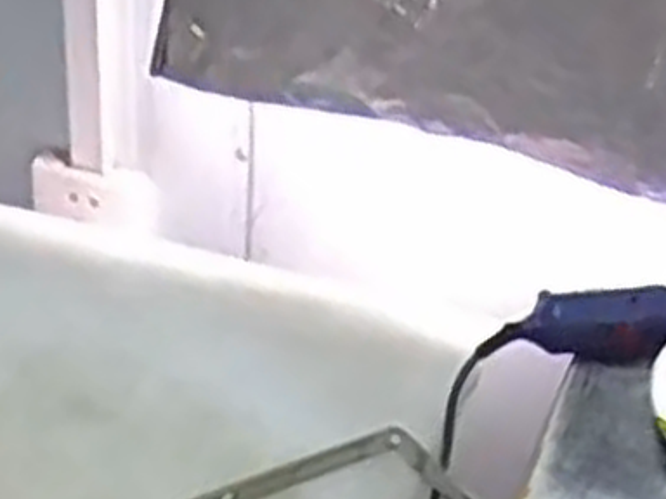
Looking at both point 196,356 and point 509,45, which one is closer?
point 196,356

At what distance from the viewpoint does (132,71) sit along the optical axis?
3.238ft

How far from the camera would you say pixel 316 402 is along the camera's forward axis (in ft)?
2.391

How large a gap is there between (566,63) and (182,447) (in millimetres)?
339

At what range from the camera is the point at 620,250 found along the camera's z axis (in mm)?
887

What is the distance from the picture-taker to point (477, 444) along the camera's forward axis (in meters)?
0.786

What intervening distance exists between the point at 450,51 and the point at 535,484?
0.305m

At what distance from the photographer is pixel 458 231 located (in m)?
0.955

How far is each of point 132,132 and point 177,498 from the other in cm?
41.7

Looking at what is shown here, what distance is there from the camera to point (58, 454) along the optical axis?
2.271 feet

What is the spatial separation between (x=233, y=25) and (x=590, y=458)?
37.2 centimetres

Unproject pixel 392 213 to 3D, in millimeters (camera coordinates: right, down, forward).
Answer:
(44, -26, 969)

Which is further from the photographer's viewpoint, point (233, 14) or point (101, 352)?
point (233, 14)

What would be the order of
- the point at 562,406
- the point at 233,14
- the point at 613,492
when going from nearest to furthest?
the point at 613,492 → the point at 562,406 → the point at 233,14

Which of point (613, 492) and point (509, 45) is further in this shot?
point (509, 45)

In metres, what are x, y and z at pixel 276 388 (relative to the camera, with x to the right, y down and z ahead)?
(-0.031, 0.078, 0.738)

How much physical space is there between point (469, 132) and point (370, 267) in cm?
18.3

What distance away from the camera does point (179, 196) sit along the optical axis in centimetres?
103.8

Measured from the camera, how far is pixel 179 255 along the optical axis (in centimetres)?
86.7

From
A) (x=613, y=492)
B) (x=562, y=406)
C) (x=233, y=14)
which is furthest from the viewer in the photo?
(x=233, y=14)

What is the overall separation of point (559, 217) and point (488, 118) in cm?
8.8

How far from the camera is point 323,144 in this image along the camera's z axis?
953 millimetres

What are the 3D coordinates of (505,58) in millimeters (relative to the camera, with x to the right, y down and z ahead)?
(111, -123, 845)
